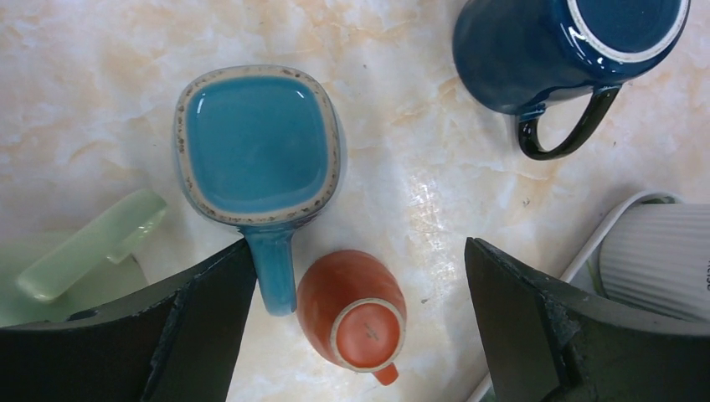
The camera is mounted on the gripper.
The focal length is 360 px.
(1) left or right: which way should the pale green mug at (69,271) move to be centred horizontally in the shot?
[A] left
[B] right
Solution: B
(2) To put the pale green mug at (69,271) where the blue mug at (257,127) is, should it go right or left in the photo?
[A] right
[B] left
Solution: A
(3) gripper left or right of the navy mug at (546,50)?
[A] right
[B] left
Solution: B
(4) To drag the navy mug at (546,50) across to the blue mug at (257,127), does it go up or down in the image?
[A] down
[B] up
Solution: A
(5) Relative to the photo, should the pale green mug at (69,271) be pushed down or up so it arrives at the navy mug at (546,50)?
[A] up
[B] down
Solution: A
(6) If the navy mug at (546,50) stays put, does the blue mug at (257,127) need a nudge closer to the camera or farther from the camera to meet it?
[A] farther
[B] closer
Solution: A
